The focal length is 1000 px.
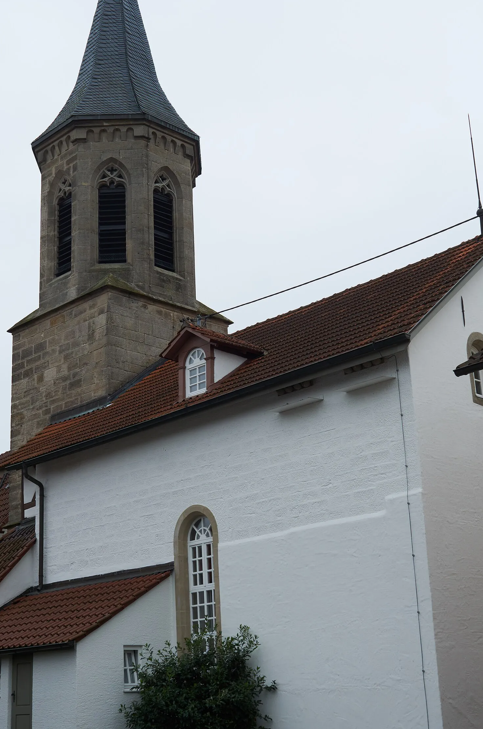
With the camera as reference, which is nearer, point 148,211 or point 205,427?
point 205,427

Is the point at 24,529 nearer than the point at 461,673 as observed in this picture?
No

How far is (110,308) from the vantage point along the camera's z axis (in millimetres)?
25661

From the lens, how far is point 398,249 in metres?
17.8

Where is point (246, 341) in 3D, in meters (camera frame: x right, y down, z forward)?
(0.10, -0.49, 21.47)

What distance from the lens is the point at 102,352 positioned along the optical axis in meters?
25.3

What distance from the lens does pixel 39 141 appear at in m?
29.5

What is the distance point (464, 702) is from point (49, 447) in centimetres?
1108

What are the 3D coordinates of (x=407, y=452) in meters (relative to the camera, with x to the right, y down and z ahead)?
(2.50, 1.32, 15.11)

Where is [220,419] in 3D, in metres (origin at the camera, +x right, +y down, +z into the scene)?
(-0.37, 1.00, 18.25)

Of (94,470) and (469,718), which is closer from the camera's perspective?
(469,718)

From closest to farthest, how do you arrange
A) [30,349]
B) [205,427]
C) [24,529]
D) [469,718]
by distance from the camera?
[469,718], [205,427], [24,529], [30,349]

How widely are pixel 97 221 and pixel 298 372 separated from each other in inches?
516

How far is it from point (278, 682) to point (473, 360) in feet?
22.0

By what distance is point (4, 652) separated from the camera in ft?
60.3

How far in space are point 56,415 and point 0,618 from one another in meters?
6.74

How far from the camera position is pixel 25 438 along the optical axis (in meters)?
26.8

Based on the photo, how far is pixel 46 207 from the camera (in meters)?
29.0

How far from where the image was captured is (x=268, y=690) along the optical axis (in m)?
16.1

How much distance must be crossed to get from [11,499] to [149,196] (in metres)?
9.07

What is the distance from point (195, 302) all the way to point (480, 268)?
12040 mm

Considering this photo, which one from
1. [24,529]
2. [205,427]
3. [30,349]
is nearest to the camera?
[205,427]

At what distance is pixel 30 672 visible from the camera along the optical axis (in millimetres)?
18094
